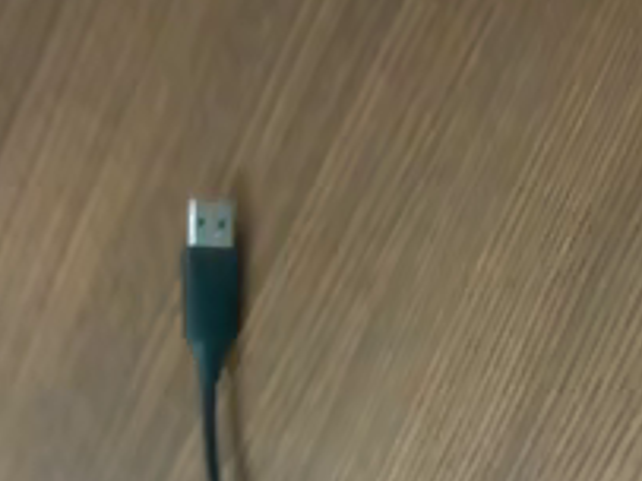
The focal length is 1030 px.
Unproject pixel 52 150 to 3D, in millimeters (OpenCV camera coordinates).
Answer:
(-81, -27, 348)

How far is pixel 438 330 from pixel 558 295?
0.034m

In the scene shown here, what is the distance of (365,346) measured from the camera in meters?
0.265

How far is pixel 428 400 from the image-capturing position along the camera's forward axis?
251mm

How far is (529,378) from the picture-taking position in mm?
235

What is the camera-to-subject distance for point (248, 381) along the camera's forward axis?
288 millimetres

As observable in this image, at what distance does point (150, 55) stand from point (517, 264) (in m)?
0.140

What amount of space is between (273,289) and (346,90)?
57 millimetres

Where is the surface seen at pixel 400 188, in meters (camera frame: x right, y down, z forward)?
(0.021, -0.013, 0.264)

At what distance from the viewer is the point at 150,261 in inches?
12.43

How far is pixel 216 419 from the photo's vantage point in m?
0.294

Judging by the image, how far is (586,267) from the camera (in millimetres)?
229

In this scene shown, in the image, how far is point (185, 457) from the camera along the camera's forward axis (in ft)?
0.982

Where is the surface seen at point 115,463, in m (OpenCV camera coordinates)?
(-0.059, 0.067, 0.316)

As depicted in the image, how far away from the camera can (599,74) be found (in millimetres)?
234
